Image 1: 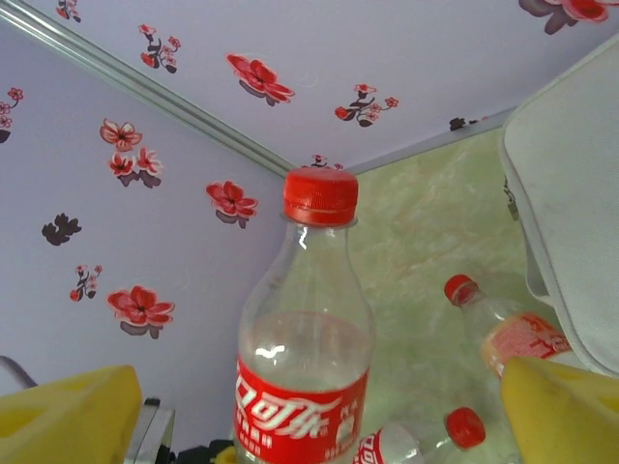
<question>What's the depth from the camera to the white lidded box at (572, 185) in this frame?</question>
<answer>The distance between the camera and the white lidded box at (572, 185) comes out to 26.9 centimeters.</answer>
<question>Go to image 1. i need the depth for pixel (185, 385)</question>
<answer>The estimated depth of pixel (185, 385) from the camera is 72.0 centimeters.</answer>
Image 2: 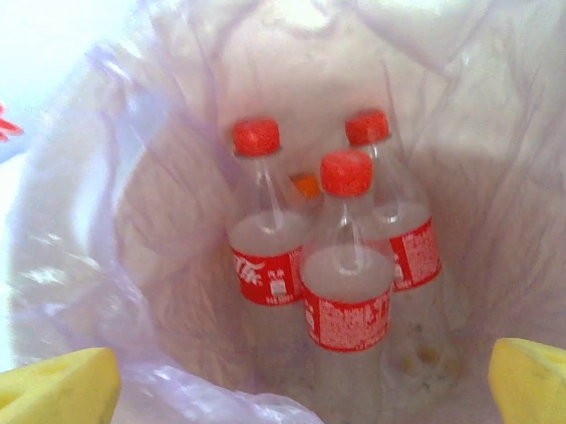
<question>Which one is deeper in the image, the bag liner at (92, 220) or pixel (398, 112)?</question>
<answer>Of pixel (398, 112) and the bag liner at (92, 220), the one sitting further away is pixel (398, 112).</answer>
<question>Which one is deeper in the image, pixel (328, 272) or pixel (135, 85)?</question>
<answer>Comparing pixel (328, 272) and pixel (135, 85), the more distant object is pixel (328, 272).</answer>
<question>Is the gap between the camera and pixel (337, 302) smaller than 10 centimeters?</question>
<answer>No.</answer>
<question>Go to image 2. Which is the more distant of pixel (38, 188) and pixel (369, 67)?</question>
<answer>Comparing pixel (369, 67) and pixel (38, 188), the more distant object is pixel (369, 67).</answer>
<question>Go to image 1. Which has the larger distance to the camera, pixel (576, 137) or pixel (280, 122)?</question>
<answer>As for pixel (576, 137) and pixel (280, 122), the farther away is pixel (280, 122).</answer>
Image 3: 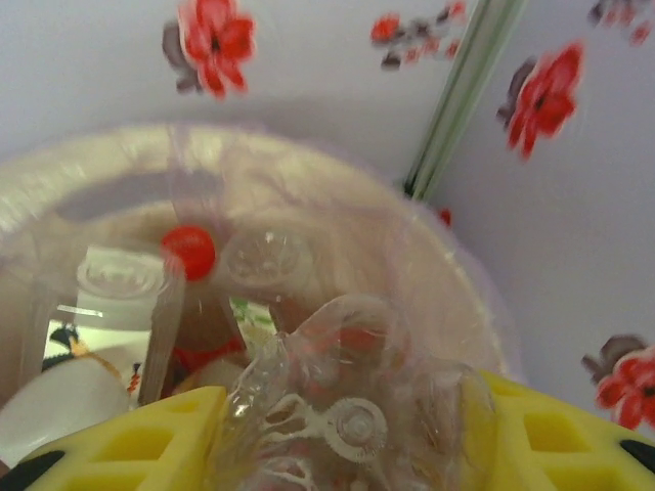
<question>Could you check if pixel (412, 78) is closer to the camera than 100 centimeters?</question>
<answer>Yes.</answer>
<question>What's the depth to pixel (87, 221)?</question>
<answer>The estimated depth of pixel (87, 221) from the camera is 20.7 centimeters.</answer>
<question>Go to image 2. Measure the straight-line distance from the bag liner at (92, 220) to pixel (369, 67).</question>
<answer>The bag liner at (92, 220) and pixel (369, 67) sit about 19.0 centimeters from each other.</answer>
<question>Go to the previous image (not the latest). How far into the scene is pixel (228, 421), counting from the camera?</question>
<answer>Looking through the camera, pixel (228, 421) is about 11.4 centimeters away.</answer>
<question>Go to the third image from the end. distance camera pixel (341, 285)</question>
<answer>Relative to the camera, pixel (341, 285) sits at a depth of 16.0 centimeters.</answer>
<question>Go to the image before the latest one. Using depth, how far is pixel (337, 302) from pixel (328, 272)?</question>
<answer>The distance of pixel (337, 302) from pixel (328, 272) is about 1.9 centimeters.</answer>
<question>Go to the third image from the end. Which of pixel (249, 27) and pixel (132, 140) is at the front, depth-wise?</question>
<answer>Checking pixel (249, 27) against pixel (132, 140), the one with less depth is pixel (249, 27).</answer>
